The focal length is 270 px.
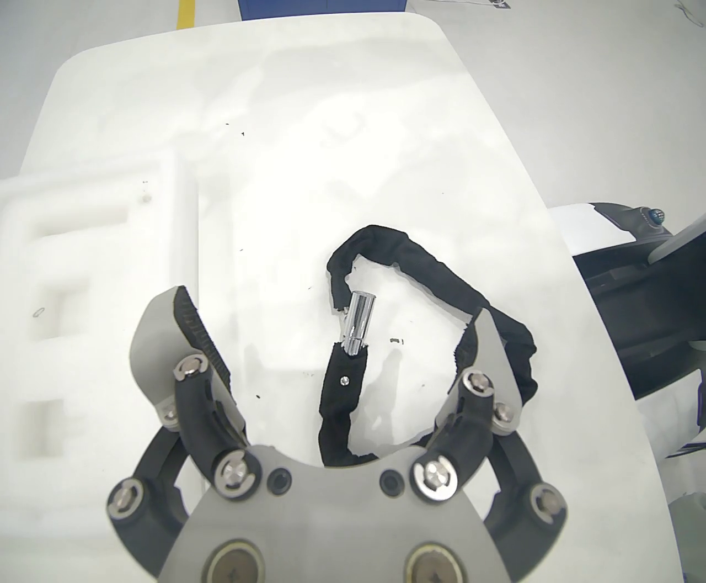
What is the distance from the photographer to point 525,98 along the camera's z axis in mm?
1240

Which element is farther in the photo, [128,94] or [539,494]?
[128,94]

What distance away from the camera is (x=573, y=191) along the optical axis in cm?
106.3

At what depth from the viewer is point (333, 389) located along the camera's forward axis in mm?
196

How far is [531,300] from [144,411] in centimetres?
33.2

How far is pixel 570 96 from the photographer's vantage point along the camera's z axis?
126.7cm

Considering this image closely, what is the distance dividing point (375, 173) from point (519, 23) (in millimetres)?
2262

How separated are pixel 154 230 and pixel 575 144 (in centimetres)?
171.1

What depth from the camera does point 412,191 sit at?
28.3cm

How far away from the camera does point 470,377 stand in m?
0.086

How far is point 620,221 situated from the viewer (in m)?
0.593

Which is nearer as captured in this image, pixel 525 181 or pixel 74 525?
pixel 74 525

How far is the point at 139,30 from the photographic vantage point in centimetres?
127.9

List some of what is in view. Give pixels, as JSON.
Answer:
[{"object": "shiny silver lock cylinder", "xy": [359, 321]}, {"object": "black fabric-sleeved chain lock", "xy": [420, 263]}]

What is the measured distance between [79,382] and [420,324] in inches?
10.50

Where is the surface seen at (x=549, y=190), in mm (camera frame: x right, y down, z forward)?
(887, -442, 1059)

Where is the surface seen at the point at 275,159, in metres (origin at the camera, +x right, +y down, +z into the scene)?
(-0.070, -0.152, 0.290)
